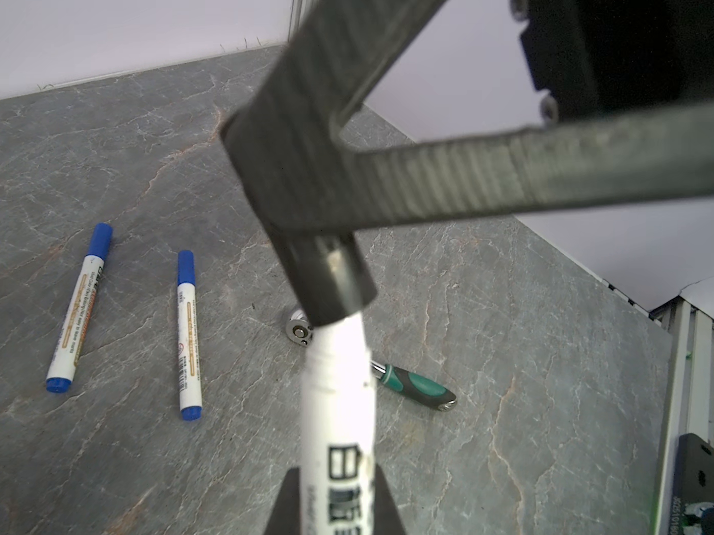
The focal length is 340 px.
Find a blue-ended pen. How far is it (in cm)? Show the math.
Position in the image: (82, 300)
Endpoints: (55, 392), (105, 223)
Size in the image = √((105 − 55)² + (392 − 223)²) = 176 px
Real size ≈ 13.6 cm
Distance from the camera = focal length × real size / size in the image = 340 × 13.6 / 176 = 26.3 cm
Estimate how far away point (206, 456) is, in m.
0.232
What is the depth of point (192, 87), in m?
0.456
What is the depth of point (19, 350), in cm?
23.9
